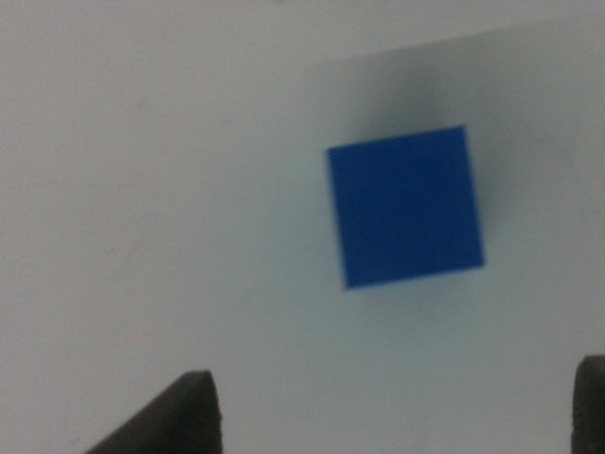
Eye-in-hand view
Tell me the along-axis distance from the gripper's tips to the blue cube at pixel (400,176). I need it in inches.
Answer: 4 inches from the fingertips.
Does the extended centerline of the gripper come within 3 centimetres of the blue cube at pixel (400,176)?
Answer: yes
